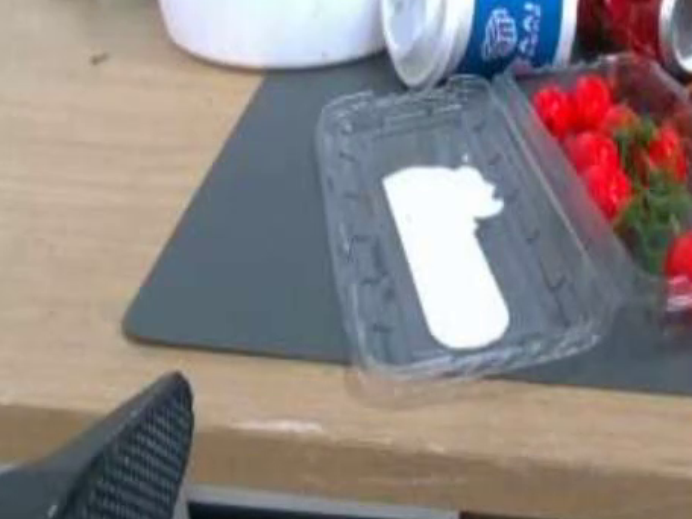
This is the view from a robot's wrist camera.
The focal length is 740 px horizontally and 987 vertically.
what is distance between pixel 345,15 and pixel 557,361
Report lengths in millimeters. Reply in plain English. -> The segment joining pixel 345,15 and pixel 557,361 has a length of 278 mm.
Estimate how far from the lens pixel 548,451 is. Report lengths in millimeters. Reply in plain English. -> Relative to the camera, pixel 548,451 sits at a depth of 243 mm.
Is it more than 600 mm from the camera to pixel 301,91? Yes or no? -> no
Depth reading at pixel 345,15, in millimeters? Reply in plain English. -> The range from the camera to pixel 345,15 is 496 mm.
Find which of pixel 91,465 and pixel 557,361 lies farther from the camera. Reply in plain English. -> Between pixel 557,361 and pixel 91,465, the one that lies farther from the camera is pixel 557,361.
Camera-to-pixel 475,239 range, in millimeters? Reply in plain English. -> Measured from the camera, pixel 475,239 is 333 mm away.
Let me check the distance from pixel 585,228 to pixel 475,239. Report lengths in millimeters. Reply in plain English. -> The real-world distance between pixel 585,228 and pixel 475,239 is approximately 54 mm.
